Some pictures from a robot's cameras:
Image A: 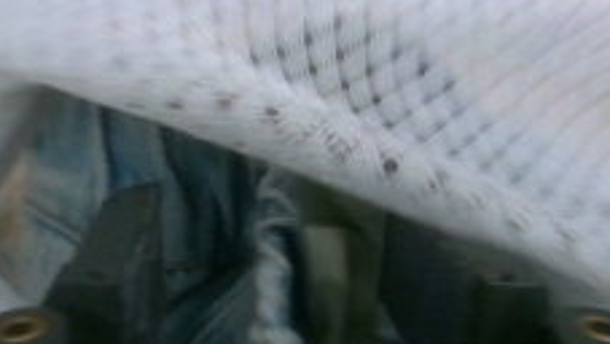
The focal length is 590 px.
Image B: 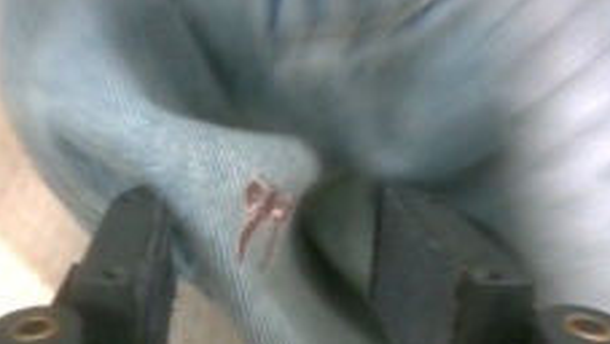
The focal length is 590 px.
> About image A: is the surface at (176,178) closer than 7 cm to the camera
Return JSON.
{"answer": false}
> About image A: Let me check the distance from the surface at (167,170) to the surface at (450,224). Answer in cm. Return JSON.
{"answer_cm": 5.8}
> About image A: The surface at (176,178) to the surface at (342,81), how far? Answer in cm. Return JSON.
{"answer_cm": 3.9}
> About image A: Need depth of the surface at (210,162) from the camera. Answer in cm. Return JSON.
{"answer_cm": 11.7}
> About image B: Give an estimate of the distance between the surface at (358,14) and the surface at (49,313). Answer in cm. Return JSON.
{"answer_cm": 7.9}
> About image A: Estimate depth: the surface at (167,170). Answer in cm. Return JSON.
{"answer_cm": 12.0}
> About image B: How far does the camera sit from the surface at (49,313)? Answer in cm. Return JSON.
{"answer_cm": 6.7}
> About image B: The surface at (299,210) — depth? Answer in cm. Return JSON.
{"answer_cm": 10.7}
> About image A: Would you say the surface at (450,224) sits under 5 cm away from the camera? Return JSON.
{"answer": false}
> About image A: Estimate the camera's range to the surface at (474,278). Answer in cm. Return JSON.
{"answer_cm": 7.9}
